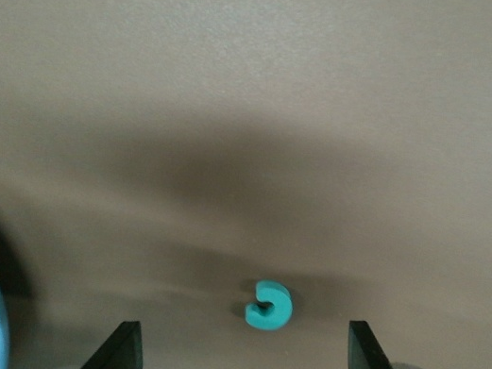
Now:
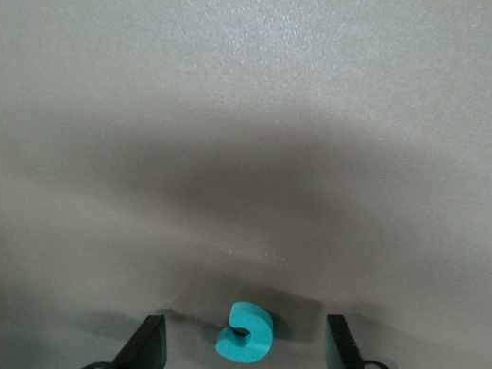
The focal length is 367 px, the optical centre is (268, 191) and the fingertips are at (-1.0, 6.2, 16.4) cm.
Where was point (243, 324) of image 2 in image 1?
[268, 298]
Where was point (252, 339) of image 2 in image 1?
[275, 310]
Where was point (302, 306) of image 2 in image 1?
[314, 281]
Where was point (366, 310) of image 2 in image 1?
[364, 283]
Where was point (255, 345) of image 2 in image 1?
[278, 315]
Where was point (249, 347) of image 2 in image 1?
[273, 317]
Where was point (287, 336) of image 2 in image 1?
[303, 305]
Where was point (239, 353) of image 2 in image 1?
[264, 322]
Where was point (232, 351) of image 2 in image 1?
[259, 320]
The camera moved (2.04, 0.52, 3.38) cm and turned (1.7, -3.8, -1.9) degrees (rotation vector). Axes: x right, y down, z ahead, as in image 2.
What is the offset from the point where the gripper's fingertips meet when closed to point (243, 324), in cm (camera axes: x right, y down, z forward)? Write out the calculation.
Same point in image 1: (268, 298)
Lens distortion: small
Without the rotation = (268, 298) rotated by (-1.7, 3.8, 1.9) degrees = (289, 310)
Shift in x = 289 − 243 = 46 px
Pixels from centre = 289 − 268 = 21 px
Depth = (focal length × move right − pixels from centre × move ahead) ÷ shift = (367 × 2.04 − 21 × 3.38) ÷ 46 = (748.68 − 70.98) ÷ 46 = 677.7 ÷ 46 = 14.7 cm
Right of the camera = (x − centre x) × depth ÷ focal length = (243 − 268) × 14.7 ÷ 367 = -1.0 cm
Down from the camera = (y − centre y) × depth ÷ focal length = (324 − 191) × 14.7 ÷ 367 = 5.3 cm
From the fingertips = (right, down, depth) − fingertips = (-1.0, 5.3, 14.7) − (-1.0, 6.2, 16.4) = (0.0, -0.9, -1.7) cm
Between the fingers? maybe
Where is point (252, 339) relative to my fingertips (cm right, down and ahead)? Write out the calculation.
Same point in image 1: (275, 310)
Lens distortion: small
Without the rotation = (275, 310) rotated by (-1.7, 3.8, 1.9) degrees = (295, 323)
Shift in x = 295 − 252 = 43 px
Pixels from centre = 295 − 268 = 27 px
Depth = (focal length × move right − pixels from centre × move ahead) ÷ shift = (367 × 2.04 − 27 × 3.38) ÷ 43 = (748.68 − 91.26) ÷ 43 = 657.42 ÷ 43 = 15.3 cm
Right of the camera = (x − centre x) × depth ÷ focal length = (252 − 268) × 15.3 ÷ 367 = -0.7 cm
Down from the camera = (y − centre y) × depth ÷ focal length = (339 − 191) × 15.3 ÷ 367 = 6.2 cm
From the fingertips = (right, down, depth) − fingertips = (-0.7, 6.2, 15.3) − (-1.0, 6.2, 16.4) = (0.3, 0.0, -1.1) cm
Between the fingers? yes
